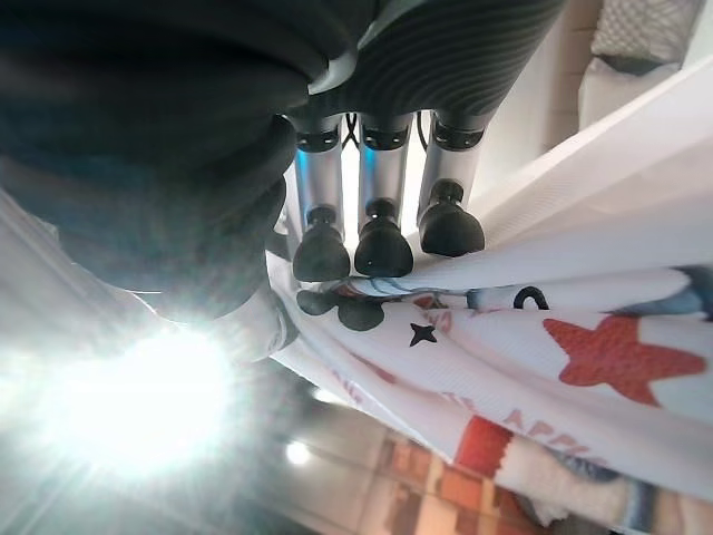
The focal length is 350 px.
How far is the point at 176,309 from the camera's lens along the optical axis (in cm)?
8.0

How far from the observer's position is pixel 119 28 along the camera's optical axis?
0.04m

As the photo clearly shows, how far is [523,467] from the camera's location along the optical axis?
96 mm

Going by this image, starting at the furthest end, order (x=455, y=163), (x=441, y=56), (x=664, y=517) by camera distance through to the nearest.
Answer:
1. (x=455, y=163)
2. (x=664, y=517)
3. (x=441, y=56)

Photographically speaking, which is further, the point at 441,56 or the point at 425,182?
the point at 425,182

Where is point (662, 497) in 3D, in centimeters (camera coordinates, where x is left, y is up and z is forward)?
(-8.0, -5.2, 8.5)

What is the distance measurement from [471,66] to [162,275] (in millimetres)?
71

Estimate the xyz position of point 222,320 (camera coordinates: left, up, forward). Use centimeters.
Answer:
(3.1, -0.9, 9.2)

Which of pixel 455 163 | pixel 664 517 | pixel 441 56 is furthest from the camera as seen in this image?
pixel 455 163

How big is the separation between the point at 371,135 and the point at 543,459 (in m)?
0.10

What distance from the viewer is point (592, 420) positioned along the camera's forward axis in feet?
0.29

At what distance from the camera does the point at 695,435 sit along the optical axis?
0.08 metres

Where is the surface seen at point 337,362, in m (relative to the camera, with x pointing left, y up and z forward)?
(0.001, -0.030, 0.133)

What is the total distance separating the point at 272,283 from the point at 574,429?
0.331 feet

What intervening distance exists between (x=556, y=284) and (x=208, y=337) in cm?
9.9

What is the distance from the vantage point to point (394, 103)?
0.08 m

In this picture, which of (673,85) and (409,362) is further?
(409,362)

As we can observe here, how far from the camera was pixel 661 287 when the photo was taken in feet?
0.27

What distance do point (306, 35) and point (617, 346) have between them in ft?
0.31

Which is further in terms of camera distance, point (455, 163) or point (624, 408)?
point (455, 163)

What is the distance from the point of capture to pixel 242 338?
10.2 centimetres

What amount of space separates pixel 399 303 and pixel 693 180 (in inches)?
3.90

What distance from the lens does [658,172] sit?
115mm
